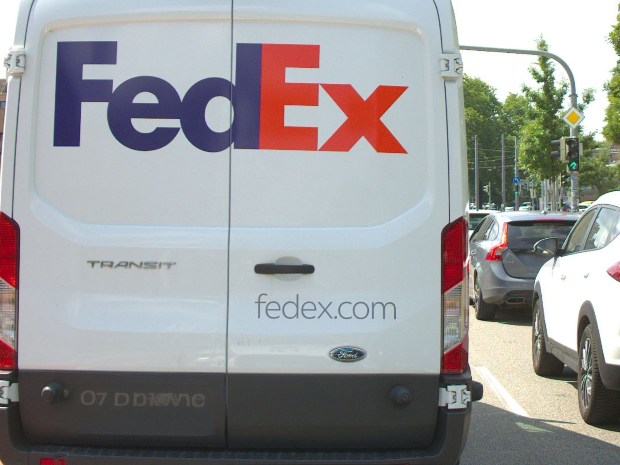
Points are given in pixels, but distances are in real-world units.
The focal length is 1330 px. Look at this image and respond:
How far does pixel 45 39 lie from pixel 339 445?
1.99 m

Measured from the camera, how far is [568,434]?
906 cm

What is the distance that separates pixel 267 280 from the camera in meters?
5.22

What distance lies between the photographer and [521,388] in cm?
1126

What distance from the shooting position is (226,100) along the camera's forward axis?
209 inches

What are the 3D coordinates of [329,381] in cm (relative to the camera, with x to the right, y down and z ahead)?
(8, 58, 518)

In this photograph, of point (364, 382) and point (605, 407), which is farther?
point (605, 407)

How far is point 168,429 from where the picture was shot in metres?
5.23

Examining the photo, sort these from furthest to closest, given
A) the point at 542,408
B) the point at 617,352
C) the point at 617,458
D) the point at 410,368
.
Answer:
1. the point at 542,408
2. the point at 617,352
3. the point at 617,458
4. the point at 410,368

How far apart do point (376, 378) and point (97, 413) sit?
113 centimetres

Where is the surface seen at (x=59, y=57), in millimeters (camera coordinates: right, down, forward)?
(-1009, -700, 5370)

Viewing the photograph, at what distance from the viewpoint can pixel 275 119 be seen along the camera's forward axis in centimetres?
532

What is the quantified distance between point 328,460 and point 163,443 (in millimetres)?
651

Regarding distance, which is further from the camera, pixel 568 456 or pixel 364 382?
pixel 568 456

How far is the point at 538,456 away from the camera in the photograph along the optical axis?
8213 millimetres

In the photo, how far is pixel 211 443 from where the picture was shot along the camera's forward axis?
17.0 feet

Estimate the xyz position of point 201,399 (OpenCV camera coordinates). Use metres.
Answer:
(-0.42, 0.65, 5.21)

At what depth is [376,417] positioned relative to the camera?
17.0 ft

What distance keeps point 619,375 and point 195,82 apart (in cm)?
436

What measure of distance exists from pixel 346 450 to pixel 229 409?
1.59 feet

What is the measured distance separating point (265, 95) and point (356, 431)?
1364 millimetres

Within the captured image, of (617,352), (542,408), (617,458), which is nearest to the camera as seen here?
(617,458)
